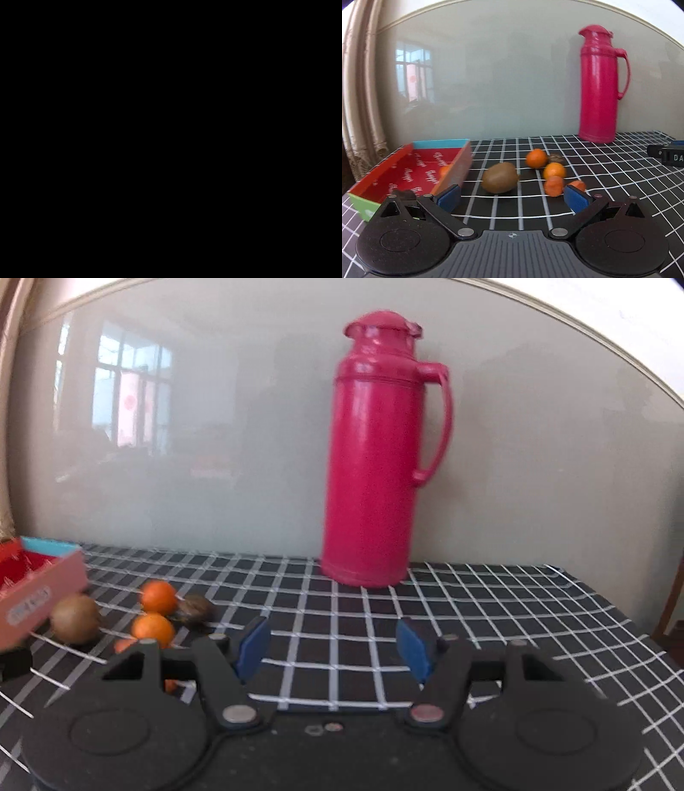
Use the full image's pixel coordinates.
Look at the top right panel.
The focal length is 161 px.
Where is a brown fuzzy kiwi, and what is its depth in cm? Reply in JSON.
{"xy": [500, 177], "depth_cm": 25.3}
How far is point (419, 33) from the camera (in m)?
0.418
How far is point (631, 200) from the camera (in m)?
0.077
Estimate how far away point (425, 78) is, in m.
0.487
